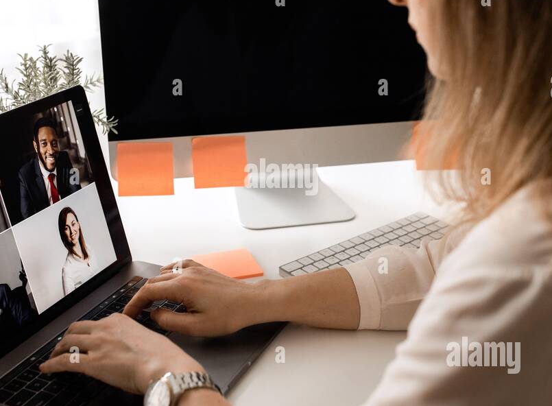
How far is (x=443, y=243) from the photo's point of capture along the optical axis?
0.92 m

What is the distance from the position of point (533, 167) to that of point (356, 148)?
2.17ft

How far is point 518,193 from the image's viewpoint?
0.54 meters

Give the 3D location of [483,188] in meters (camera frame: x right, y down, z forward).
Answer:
(0.21, -0.01, 0.71)

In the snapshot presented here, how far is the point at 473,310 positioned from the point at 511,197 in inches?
3.9

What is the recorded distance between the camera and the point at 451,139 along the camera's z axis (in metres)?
0.70

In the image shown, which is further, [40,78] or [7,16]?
[7,16]

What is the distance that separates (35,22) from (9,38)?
0.09 meters

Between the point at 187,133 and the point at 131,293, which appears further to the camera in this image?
the point at 187,133

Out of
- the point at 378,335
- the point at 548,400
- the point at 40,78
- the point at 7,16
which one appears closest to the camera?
the point at 548,400

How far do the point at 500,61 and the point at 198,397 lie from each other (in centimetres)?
40

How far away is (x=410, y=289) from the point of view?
0.90 m

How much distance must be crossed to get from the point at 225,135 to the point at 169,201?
215mm

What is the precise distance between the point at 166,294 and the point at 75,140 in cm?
24

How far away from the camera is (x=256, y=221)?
1.18 m

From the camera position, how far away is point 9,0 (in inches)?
80.2

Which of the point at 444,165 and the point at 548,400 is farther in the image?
the point at 444,165

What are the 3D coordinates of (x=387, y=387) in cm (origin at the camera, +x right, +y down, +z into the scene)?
(9, 14, 55)

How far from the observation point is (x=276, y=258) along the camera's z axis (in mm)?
1066

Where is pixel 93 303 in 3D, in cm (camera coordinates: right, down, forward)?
(-23, 13, 91)

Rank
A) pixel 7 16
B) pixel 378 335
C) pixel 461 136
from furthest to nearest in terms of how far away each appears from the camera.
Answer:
1. pixel 7 16
2. pixel 378 335
3. pixel 461 136

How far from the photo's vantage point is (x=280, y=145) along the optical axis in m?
1.16

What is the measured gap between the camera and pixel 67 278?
0.89m
